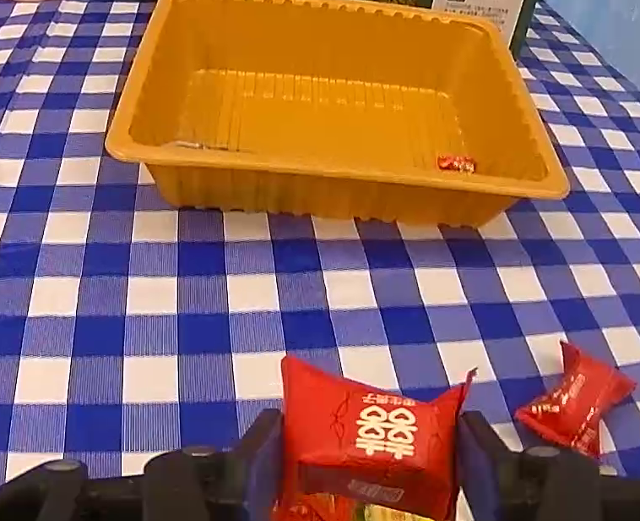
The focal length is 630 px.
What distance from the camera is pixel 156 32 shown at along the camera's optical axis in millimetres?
404

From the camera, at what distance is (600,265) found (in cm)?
40.3

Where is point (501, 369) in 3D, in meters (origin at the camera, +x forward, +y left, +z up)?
(0.332, -0.099, -0.059)

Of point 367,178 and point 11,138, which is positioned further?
point 11,138

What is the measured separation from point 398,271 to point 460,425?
9.54 inches

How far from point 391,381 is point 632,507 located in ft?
0.779

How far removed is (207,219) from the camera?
382mm

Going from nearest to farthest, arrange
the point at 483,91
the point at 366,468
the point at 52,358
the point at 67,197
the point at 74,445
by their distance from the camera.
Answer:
the point at 366,468 < the point at 74,445 < the point at 52,358 < the point at 67,197 < the point at 483,91

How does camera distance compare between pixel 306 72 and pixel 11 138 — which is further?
pixel 306 72

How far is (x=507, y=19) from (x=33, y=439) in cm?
53.0

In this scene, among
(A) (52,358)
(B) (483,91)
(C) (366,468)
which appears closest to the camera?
(C) (366,468)

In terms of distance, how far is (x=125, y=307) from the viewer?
0.327 m

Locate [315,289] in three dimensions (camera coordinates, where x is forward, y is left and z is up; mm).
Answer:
(354, 3, -16)

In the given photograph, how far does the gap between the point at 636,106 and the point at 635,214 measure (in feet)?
0.607

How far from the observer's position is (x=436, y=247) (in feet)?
1.285

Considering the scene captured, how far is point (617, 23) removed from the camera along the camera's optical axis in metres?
0.853

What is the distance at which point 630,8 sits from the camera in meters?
0.833

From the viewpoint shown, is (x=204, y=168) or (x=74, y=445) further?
(x=204, y=168)

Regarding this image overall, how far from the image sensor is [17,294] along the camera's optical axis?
321mm

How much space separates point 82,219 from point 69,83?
0.531 ft

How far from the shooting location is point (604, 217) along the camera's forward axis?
44.0 cm

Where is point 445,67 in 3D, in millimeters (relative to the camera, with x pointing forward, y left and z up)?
(498, -102, 160)

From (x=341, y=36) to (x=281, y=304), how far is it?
0.245 meters
